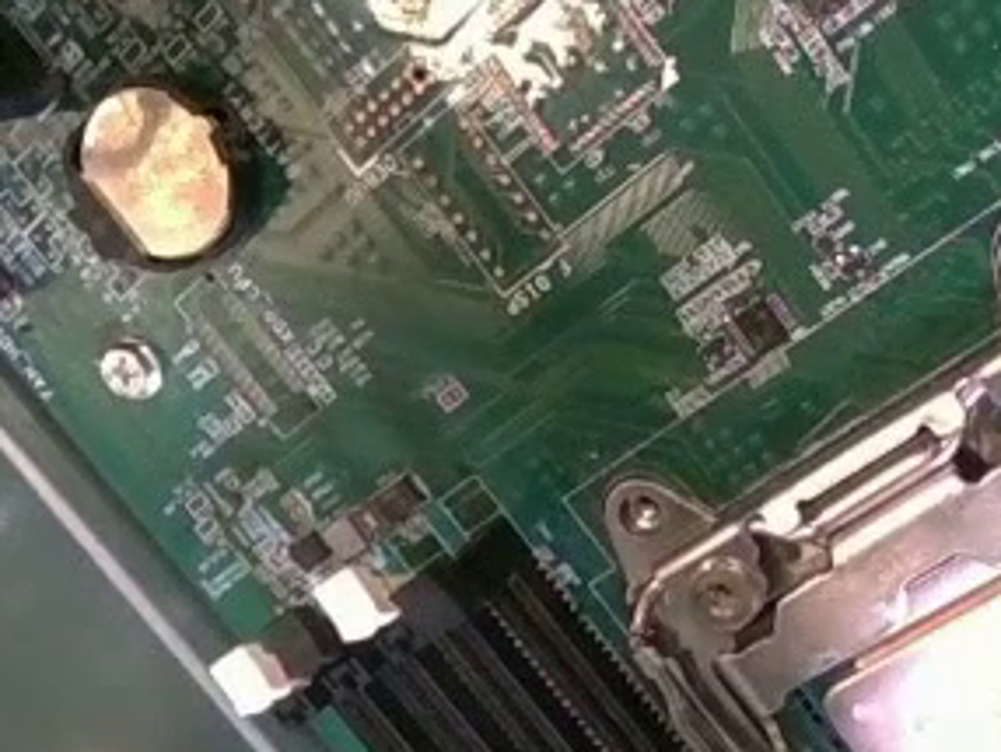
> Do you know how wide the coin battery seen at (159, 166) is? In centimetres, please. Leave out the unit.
2.0
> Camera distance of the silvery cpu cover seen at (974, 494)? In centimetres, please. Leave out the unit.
14.9
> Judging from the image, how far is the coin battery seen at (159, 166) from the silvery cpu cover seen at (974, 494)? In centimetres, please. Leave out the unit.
10.1
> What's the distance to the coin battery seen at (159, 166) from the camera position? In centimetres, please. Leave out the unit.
16.0
